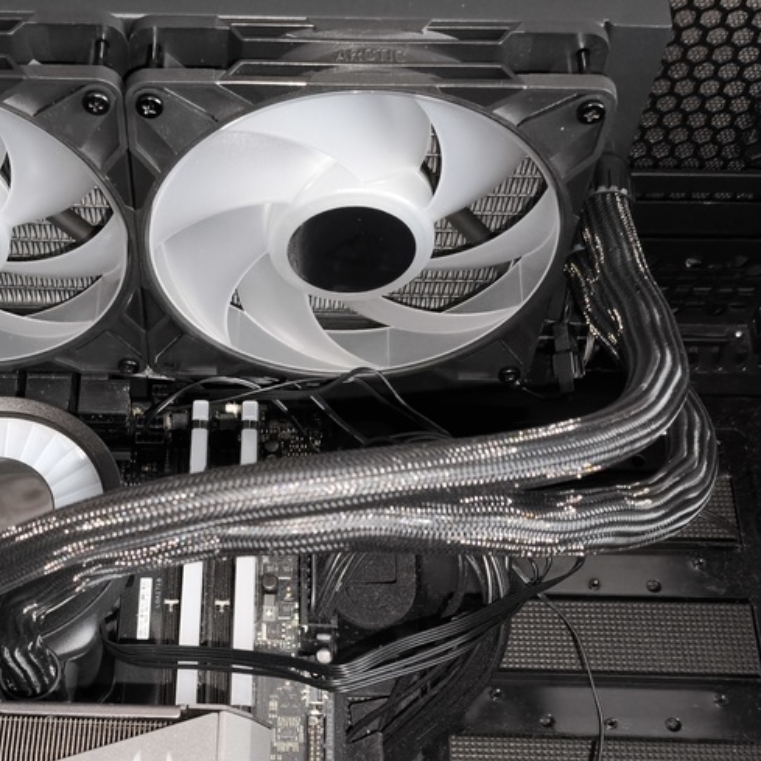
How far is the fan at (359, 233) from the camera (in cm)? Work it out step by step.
Edges: (144, 233), (565, 233)
Actual span ≈ 13.9 cm
Span in the image = 565 − 144 = 421 px
Focal length ≈ 1300 px
Depth = focal length × actual span / span in the image = 1300 × 13.9 / 421 = 42.9 cm
